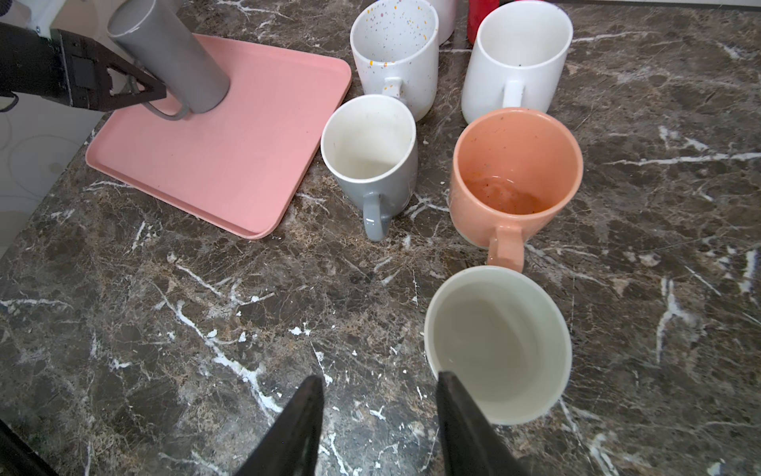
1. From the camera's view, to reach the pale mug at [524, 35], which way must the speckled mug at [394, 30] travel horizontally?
right
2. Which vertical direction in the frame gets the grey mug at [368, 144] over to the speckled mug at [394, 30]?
up
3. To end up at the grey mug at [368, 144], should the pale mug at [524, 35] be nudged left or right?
left
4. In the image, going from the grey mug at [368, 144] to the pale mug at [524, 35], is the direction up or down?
up
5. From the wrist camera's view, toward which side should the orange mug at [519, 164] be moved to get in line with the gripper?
left
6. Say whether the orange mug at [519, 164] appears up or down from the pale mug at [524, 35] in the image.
down
